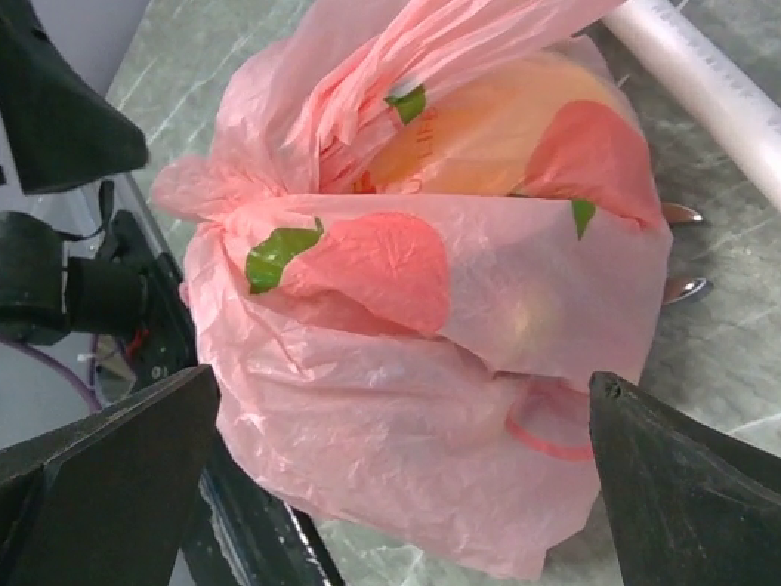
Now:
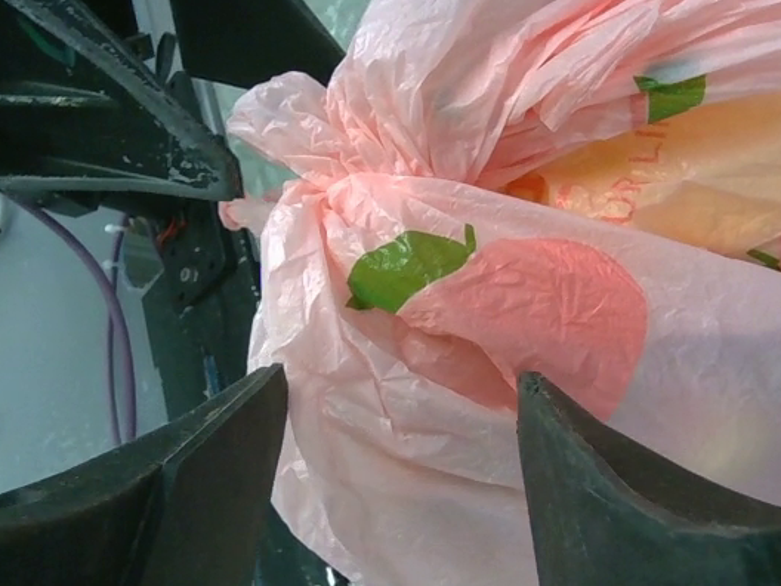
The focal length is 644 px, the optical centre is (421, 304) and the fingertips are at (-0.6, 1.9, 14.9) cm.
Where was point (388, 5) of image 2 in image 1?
[231, 95]
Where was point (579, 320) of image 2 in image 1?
[402, 261]
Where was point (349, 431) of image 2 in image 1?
[269, 379]
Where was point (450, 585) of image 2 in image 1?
[362, 464]
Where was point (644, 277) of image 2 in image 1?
[435, 222]
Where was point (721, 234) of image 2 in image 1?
[485, 187]
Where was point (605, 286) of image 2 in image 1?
[412, 233]
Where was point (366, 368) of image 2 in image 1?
[268, 329]
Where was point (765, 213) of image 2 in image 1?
[506, 168]
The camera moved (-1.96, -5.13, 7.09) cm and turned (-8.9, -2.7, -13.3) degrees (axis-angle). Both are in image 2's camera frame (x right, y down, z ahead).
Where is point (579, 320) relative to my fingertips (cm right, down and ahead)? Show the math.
Same point in image 1: (402, 261)
Lens distortion: small
Without the rotation = (402, 261) rotated by (8.9, 2.7, 13.3) degrees = (454, 160)
Parallax in y = 160 - 320 = -160 px
Pixels from centre = 160 - 304 = -144 px
Depth = (focal length * move down - pixels from centre * move ahead) / parallax = (644 * (-5.13) - (-144) * 7.09) / (-160) = (-3303.72 - (-1020.96)) / (-160) = -2282.76 / (-160) = 14.3 cm
Right of the camera = (x - centre x) * depth / focal length = (579 - 421) * 14.3 / 644 = 3.5 cm
Down from the camera = (y - centre y) * depth / focal length = (320 - 304) * 14.3 / 644 = 0.4 cm
From the fingertips = (right, down, depth) - fingertips = (3.5, 0.4, 14.3) - (-0.6, 1.9, 14.9) = (4.1, -1.5, -0.6) cm
Would the fingertips close on that exact spot? maybe
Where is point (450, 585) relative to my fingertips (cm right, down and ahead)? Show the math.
Same point in image 1: (362, 464)
Lens distortion: small
Without the rotation = (362, 464) rotated by (8.9, 2.7, 13.3) degrees = (371, 348)
Parallax in y = 348 - 585 = -237 px
Pixels from centre = 348 - 304 = 44 px
Depth = (focal length * move down - pixels from centre * move ahead) / parallax = (644 * (-5.13) - 44 * 7.09) / (-237) = (-3303.72 - 311.96) / (-237) = -3615.68 / (-237) = 15.3 cm
Right of the camera = (x - centre x) * depth / focal length = (450 - 421) * 15.3 / 644 = 0.7 cm
Down from the camera = (y - centre y) * depth / focal length = (585 - 304) * 15.3 / 644 = 6.7 cm
From the fingertips = (right, down, depth) - fingertips = (0.7, 6.7, 15.3) - (-0.6, 1.9, 14.9) = (1.3, 4.8, 0.4) cm
Would the fingertips close on that exact spot? no
